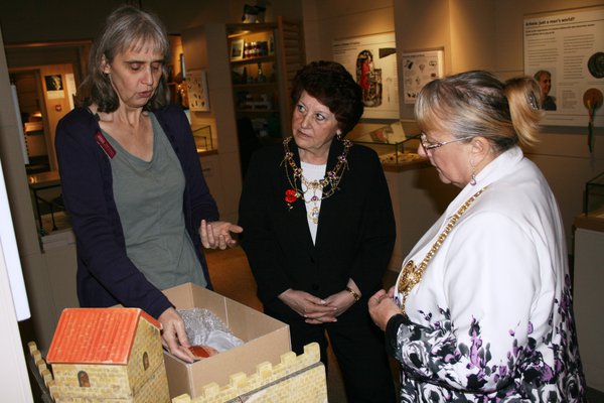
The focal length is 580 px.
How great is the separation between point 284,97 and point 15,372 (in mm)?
7830

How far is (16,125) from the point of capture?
3615 mm

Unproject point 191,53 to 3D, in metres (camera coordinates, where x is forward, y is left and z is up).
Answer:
(7.94, 1.52, 2.03)

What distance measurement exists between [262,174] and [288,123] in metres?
6.20

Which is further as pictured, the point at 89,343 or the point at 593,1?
the point at 593,1

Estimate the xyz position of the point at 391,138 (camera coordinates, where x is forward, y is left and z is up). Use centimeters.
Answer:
(600, -93, 65)

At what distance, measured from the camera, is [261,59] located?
851 cm

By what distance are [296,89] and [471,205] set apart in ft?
3.70

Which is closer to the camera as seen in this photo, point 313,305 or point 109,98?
point 109,98

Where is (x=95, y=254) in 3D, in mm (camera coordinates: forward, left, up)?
(1666, 597, -153)

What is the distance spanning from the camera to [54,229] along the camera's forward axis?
13.0 ft

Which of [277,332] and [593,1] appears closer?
[277,332]

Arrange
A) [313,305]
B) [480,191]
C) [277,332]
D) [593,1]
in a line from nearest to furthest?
[277,332]
[480,191]
[313,305]
[593,1]

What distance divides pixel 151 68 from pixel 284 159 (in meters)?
0.77

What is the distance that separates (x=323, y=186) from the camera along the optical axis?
239 cm

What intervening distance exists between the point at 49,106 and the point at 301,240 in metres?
9.49

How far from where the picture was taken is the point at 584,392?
173cm

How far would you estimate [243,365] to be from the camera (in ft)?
3.97

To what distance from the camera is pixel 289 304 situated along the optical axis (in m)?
2.41

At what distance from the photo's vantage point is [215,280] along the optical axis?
592 cm

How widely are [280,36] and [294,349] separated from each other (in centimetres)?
629

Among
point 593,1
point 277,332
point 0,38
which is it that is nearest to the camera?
point 277,332

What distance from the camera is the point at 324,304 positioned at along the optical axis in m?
2.36
